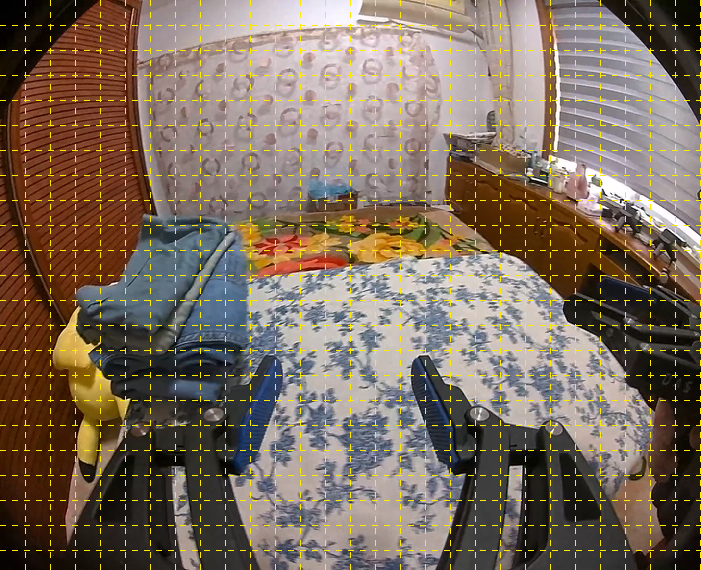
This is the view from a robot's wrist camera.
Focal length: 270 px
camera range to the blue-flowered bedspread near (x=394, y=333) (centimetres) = 33
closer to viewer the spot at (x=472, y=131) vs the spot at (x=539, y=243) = spot at (x=539, y=243)
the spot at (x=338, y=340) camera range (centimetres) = 33
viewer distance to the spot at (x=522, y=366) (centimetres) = 27
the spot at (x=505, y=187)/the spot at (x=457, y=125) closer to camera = spot at (x=505, y=187)
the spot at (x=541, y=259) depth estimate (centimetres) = 125
